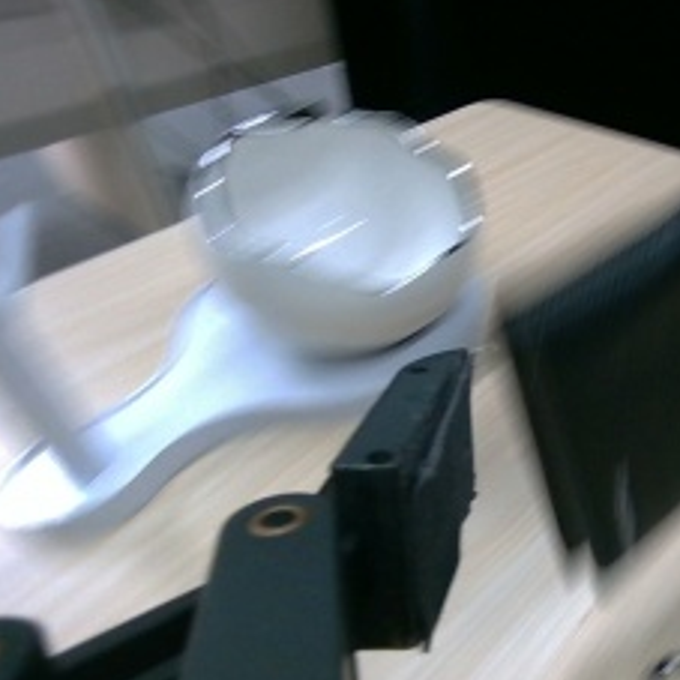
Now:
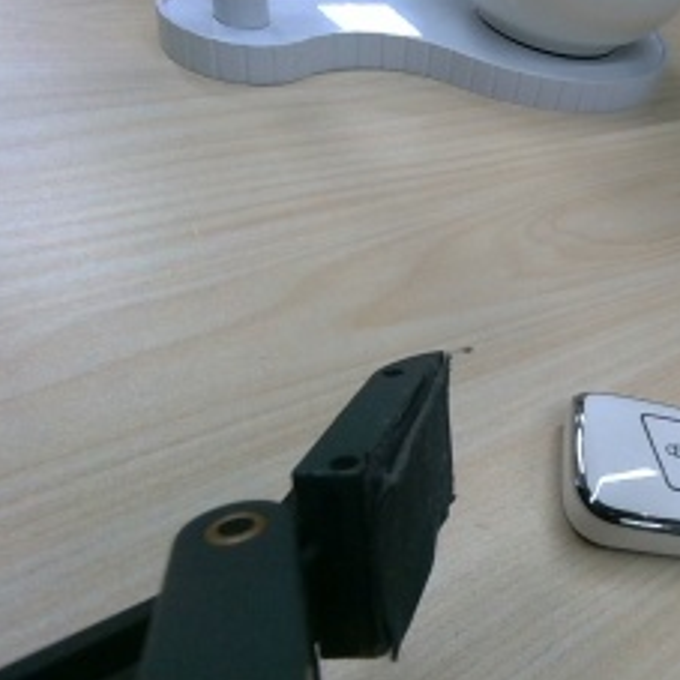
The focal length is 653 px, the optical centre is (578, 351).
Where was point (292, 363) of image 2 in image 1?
out of view
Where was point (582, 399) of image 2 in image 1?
out of view
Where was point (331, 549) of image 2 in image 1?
on the gripper
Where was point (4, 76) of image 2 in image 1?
out of view
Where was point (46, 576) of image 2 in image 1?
out of view
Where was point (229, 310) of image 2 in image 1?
out of view
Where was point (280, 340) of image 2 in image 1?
out of view
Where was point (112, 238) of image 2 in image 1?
out of view
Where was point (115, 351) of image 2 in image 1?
out of view
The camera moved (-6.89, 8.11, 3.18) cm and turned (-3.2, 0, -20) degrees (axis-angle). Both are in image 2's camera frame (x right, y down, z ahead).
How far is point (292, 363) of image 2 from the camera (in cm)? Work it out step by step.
Same point in image 1: out of view, so can't triangulate
Estimated depth ~ 16.7 cm
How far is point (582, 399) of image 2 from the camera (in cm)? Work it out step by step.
Same point in image 1: out of view, so can't triangulate
Estimated depth ~ 16.7 cm
